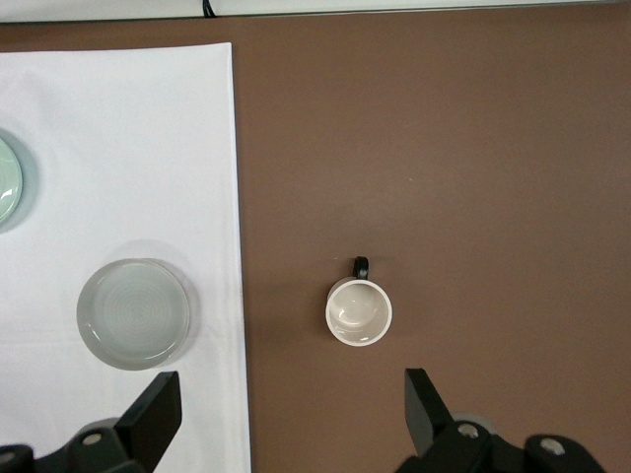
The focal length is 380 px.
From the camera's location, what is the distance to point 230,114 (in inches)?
24.80

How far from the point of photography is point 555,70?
0.62m

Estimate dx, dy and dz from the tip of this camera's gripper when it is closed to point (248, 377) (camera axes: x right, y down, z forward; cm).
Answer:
(-10.5, 17.4, 47.2)

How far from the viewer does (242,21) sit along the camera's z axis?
0.63 meters

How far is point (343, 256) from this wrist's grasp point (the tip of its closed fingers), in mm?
471

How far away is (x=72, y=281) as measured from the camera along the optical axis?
2.094 feet

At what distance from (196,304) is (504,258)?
0.52 meters

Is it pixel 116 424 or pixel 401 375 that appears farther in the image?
pixel 401 375

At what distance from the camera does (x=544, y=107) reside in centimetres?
62.1

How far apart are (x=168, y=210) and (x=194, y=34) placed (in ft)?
0.97

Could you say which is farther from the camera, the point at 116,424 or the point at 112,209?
the point at 112,209

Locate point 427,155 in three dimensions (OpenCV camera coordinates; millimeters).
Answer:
(180, -136, 626)

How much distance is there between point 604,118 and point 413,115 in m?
0.31

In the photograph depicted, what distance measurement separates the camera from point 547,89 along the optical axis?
24.44 inches

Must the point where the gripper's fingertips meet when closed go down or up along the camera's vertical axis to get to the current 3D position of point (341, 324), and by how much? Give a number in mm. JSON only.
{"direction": "down", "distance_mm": 83}

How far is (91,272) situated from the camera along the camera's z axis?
0.64 m

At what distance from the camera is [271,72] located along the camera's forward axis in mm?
628

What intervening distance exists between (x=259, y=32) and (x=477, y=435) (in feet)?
2.21

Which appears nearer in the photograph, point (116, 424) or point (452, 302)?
point (116, 424)

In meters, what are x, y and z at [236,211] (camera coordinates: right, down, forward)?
(-0.135, -0.044, 0.631)

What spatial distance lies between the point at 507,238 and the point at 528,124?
0.19 m

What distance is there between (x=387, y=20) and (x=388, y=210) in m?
0.31

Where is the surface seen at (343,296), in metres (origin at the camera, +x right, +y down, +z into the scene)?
(0.042, 0.095, 0.628)

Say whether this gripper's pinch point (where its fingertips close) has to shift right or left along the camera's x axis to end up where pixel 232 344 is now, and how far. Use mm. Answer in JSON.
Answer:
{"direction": "left", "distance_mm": 132}

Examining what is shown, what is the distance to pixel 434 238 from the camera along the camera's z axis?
628 mm
